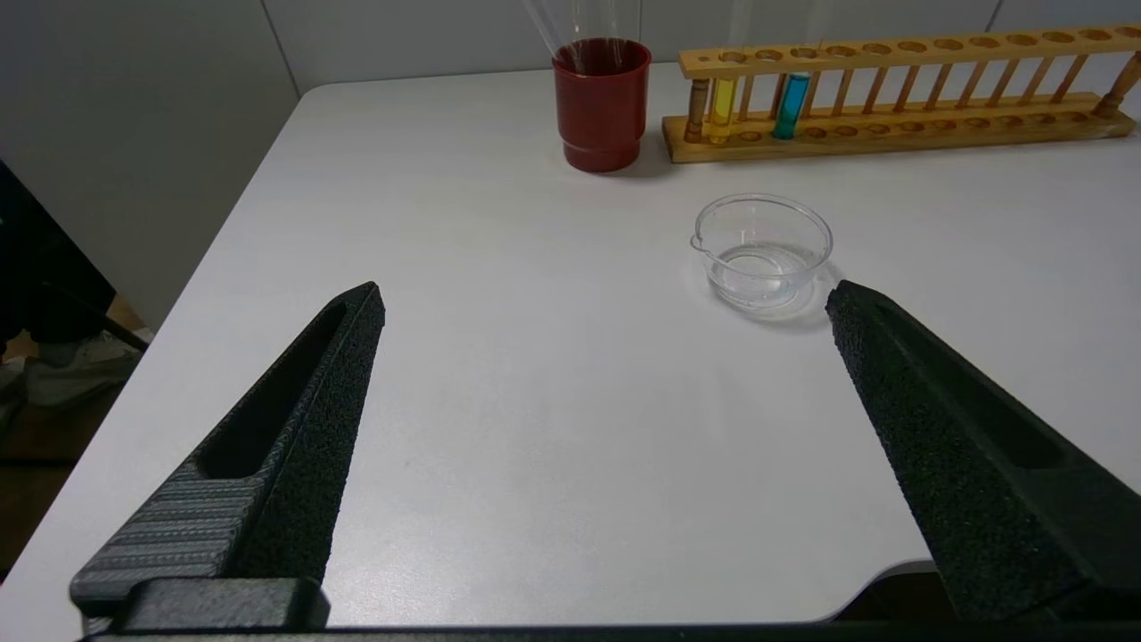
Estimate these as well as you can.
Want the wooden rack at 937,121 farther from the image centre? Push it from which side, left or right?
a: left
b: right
a
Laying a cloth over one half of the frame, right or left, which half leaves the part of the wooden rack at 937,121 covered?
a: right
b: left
a
